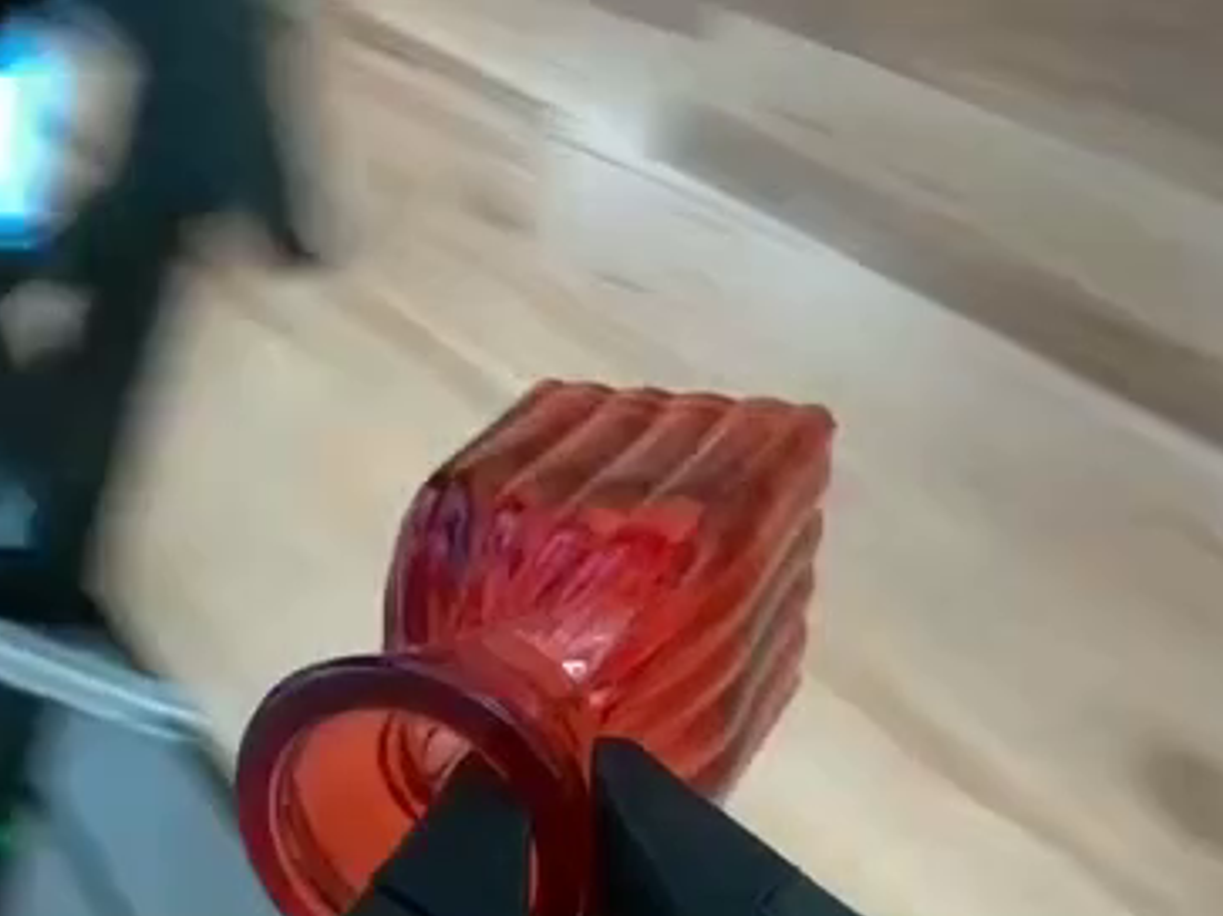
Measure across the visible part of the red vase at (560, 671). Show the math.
True span ≈ 4.9 cm
Edge pixels: (397, 550), (718, 789)
Span in the image = √((718 − 397)² + (789 − 550)²) = 400 px
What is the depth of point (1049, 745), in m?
0.264
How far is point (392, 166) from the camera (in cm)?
41.2
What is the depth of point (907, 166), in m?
0.279
